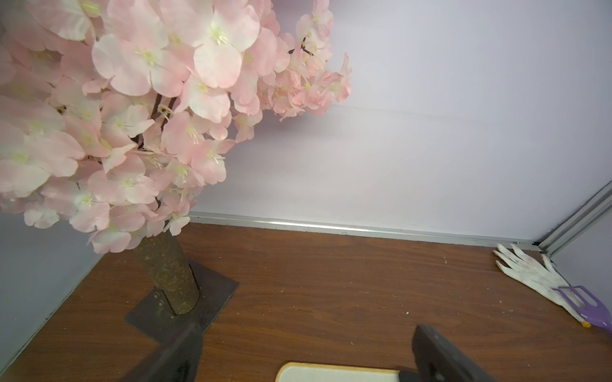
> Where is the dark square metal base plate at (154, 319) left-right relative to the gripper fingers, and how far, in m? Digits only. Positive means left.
+0.262
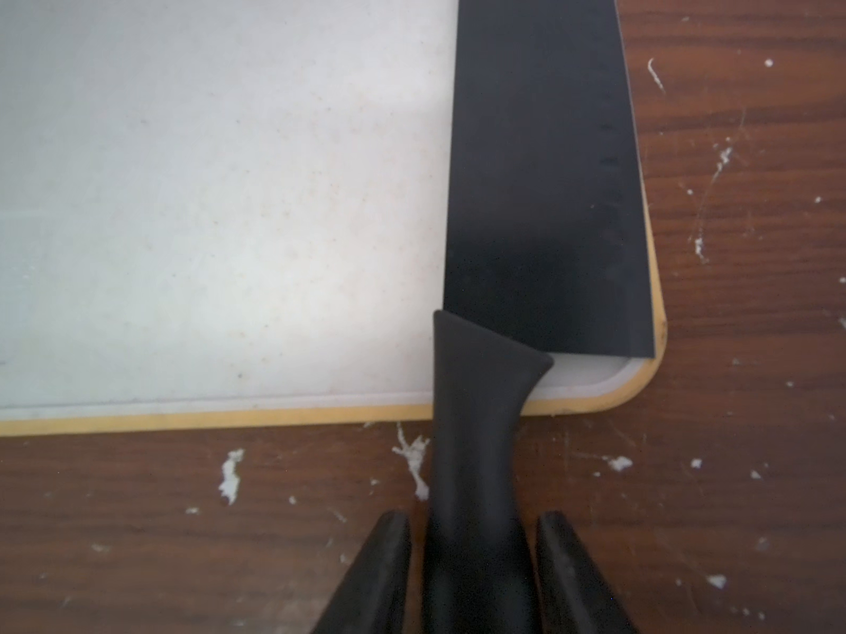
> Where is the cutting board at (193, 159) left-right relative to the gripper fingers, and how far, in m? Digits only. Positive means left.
+0.102
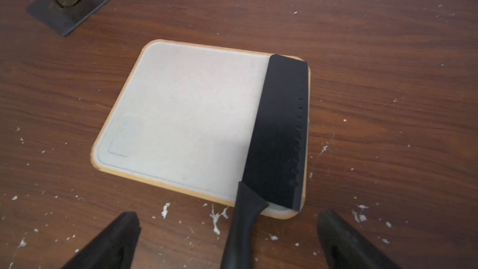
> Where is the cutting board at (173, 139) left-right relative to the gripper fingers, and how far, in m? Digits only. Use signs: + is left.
+0.062
